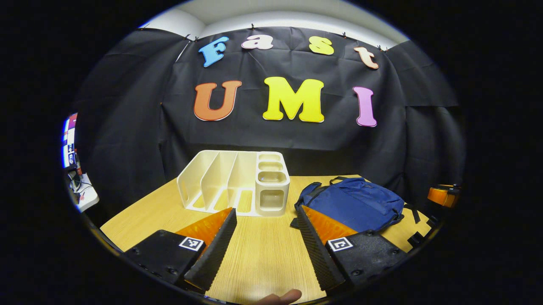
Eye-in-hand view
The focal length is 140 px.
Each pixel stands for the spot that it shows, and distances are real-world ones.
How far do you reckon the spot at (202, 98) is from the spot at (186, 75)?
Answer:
It comes to 28.0 cm.
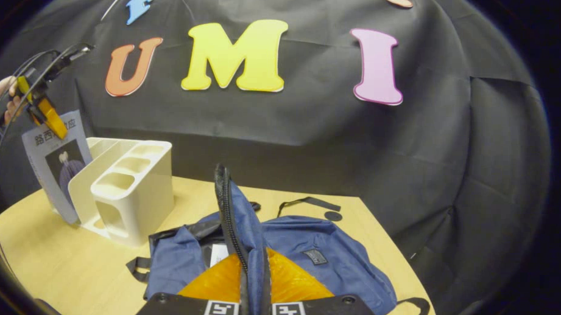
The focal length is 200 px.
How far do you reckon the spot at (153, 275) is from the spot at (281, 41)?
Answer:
It comes to 76.0 cm.
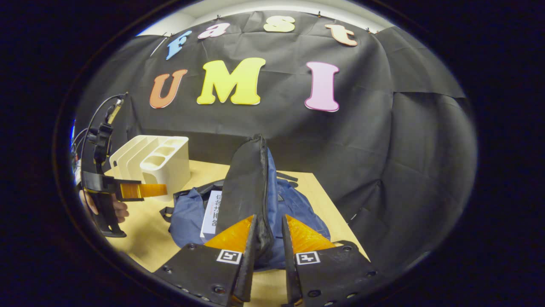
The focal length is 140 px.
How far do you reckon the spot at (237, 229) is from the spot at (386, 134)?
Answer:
It comes to 81.7 cm.
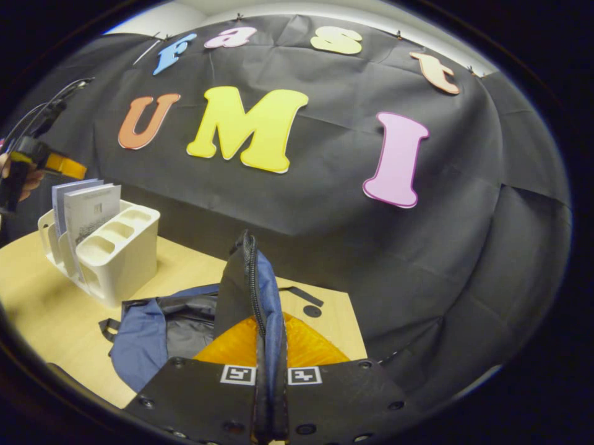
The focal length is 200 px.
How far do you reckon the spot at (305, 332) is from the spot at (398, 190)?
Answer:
It comes to 51.5 cm.
